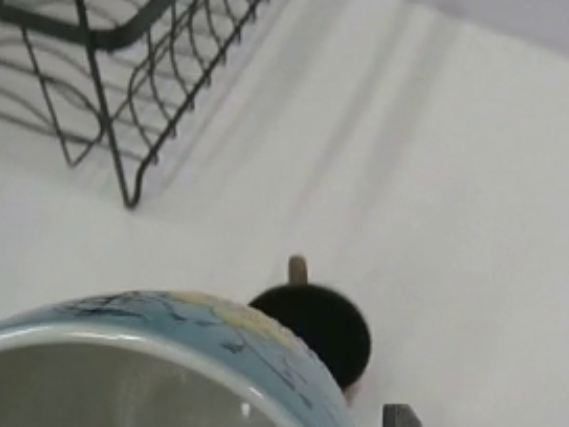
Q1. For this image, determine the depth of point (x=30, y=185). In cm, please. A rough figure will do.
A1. 56 centimeters

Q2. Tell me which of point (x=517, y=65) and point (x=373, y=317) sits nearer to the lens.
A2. point (x=373, y=317)

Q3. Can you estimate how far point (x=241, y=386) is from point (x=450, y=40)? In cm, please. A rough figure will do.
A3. 60 centimeters

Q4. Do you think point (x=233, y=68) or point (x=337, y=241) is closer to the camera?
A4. point (x=337, y=241)

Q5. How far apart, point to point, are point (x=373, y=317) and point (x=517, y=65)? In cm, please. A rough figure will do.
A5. 27 centimeters

